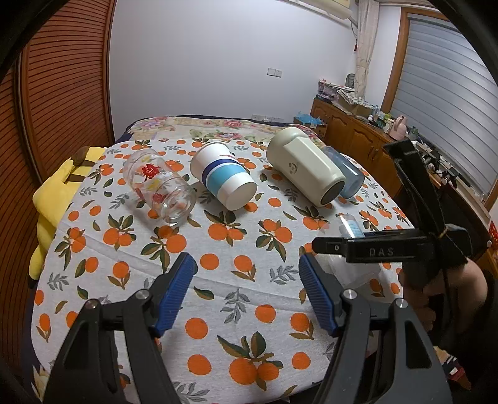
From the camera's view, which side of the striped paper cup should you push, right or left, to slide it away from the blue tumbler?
right
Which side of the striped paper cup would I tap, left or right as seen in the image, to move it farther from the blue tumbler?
right
